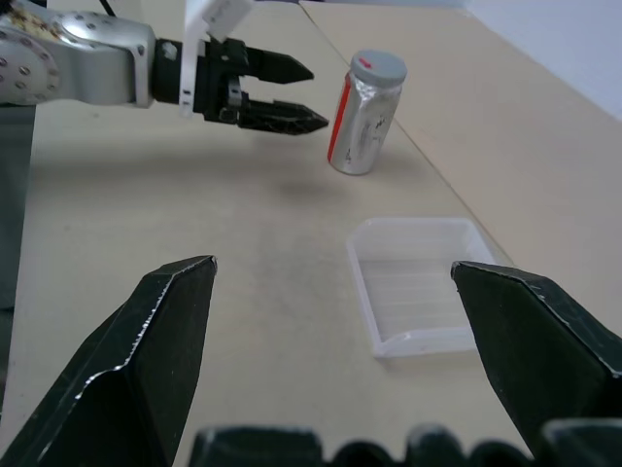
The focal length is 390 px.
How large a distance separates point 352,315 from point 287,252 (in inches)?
3.09

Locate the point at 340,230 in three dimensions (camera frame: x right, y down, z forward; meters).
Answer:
(0.035, -0.004, 0.357)

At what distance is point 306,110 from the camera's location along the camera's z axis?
1.101ft

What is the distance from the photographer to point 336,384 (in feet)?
0.855

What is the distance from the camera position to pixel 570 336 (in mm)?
62

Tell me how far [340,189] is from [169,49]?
20.0cm

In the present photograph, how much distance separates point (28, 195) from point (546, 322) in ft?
1.266

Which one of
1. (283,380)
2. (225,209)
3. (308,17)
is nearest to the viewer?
(283,380)

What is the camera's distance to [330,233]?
1.155 ft

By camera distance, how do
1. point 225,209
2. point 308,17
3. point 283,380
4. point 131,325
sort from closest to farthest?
point 131,325 < point 283,380 < point 225,209 < point 308,17

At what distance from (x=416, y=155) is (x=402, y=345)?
26.0 cm

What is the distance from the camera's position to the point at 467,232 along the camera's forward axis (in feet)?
1.105

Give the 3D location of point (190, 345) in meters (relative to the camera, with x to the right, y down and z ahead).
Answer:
(-0.024, 0.024, 0.081)

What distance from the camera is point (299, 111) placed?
0.332 meters

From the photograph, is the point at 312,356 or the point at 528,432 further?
the point at 312,356

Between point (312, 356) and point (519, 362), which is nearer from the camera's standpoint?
point (519, 362)

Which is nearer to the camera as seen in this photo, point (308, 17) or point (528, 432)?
point (528, 432)

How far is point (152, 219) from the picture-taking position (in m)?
0.332

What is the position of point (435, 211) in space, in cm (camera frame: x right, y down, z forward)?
(13.8, -2.3, 39.3)

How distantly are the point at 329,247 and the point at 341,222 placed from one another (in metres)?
0.035

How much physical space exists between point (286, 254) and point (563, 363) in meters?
0.273

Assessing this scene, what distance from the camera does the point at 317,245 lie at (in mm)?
342

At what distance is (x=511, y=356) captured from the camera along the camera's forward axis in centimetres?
7.7
